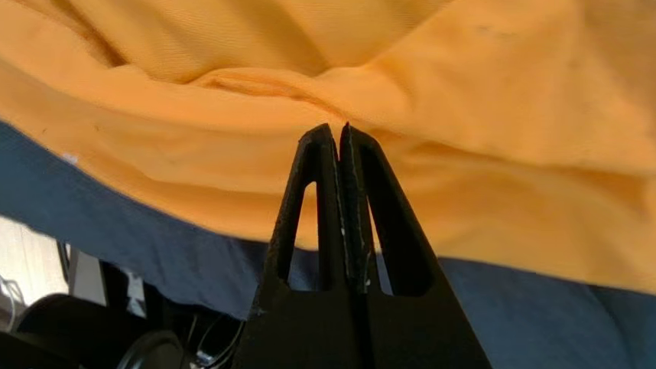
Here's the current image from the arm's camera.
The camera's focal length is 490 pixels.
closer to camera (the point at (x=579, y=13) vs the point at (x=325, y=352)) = The point at (x=325, y=352)
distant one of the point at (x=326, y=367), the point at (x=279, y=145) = The point at (x=279, y=145)
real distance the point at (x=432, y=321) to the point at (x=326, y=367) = 1.9 cm
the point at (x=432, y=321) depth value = 8.0 cm
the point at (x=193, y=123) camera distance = 14.8 cm
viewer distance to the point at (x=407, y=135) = 12.9 cm
